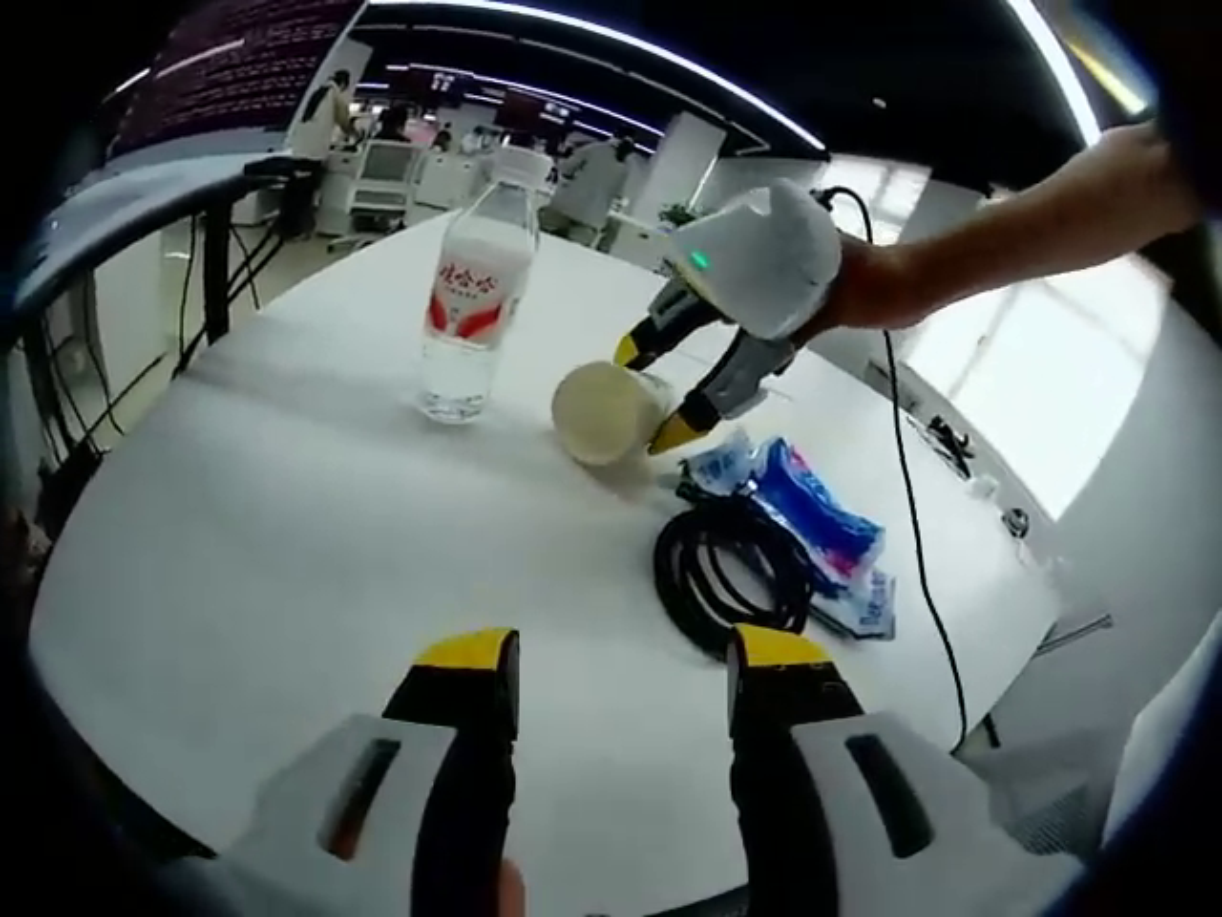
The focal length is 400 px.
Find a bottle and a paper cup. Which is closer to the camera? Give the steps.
Bottle: pixel (489, 243), depth ≈ 18.4 cm
Paper cup: pixel (608, 409), depth ≈ 25.9 cm
Depths: 18.4 < 25.9
Closer to the camera: bottle
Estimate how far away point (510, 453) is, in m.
0.259
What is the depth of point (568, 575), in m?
0.204
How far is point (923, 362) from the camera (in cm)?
233.2
